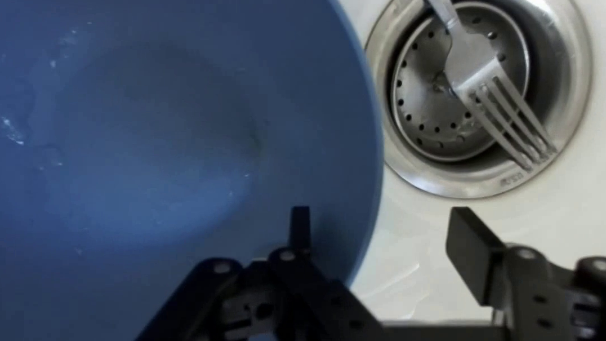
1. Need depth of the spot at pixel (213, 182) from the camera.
20.9cm.
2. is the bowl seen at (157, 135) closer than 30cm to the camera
Yes.
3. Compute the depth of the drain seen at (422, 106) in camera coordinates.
20.8cm.
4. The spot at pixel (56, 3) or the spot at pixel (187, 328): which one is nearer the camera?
The spot at pixel (187, 328).
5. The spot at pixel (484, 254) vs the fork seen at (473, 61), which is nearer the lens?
The spot at pixel (484, 254).
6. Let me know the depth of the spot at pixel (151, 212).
20.9cm.
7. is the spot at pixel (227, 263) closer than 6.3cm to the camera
No.
